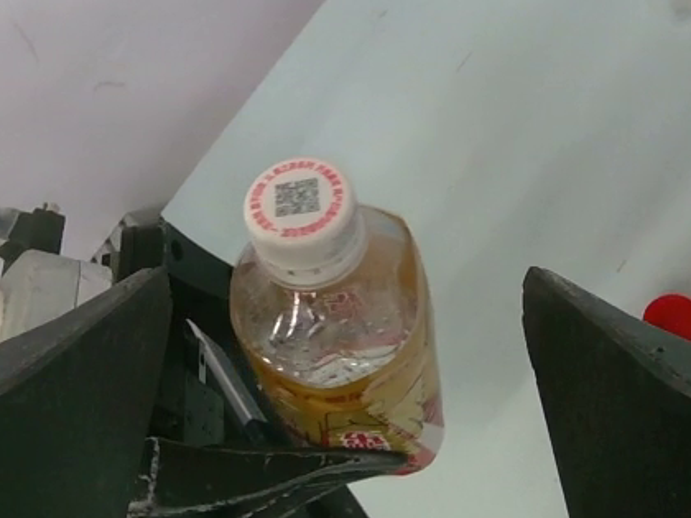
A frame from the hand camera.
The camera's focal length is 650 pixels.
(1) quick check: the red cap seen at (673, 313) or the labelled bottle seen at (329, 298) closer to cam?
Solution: labelled bottle
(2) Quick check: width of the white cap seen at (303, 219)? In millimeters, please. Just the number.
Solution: 29
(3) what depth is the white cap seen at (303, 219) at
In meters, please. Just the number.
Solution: 0.164
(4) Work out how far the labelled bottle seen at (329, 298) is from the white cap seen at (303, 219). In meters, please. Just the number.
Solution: 0.032
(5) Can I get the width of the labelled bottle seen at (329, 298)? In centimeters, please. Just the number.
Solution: 6.2
